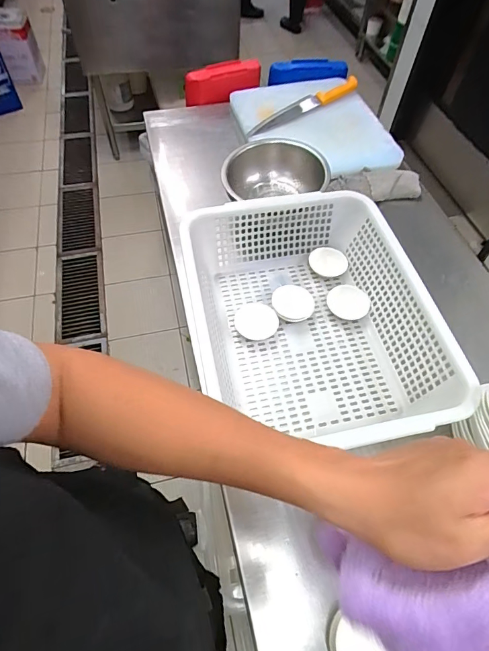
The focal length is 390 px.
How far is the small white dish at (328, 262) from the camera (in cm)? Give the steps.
Opposite edges: (308, 262), (348, 262)
Physical size ≈ 7.6 cm
Size in pixels = 348 - 308 = 40 px
Distance = focal length * physical size / size in pixels = 390 * 7.6 / 40 = 74.1 cm
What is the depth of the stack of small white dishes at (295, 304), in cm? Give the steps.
Opposite edges: (271, 304), (314, 304)
Physical size ≈ 7.7 cm
Size in pixels = 314 - 271 = 43 px
Distance = focal length * physical size / size in pixels = 390 * 7.7 / 43 = 69.8 cm
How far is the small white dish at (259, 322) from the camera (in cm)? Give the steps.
Opposite edges: (234, 322), (279, 322)
Physical size ≈ 7.8 cm
Size in pixels = 279 - 234 = 45 px
Distance = focal length * physical size / size in pixels = 390 * 7.8 / 45 = 67.6 cm
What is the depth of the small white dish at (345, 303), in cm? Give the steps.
Opposite edges: (326, 303), (370, 303)
Physical size ≈ 7.7 cm
Size in pixels = 370 - 326 = 44 px
Distance = focal length * physical size / size in pixels = 390 * 7.7 / 44 = 68.2 cm
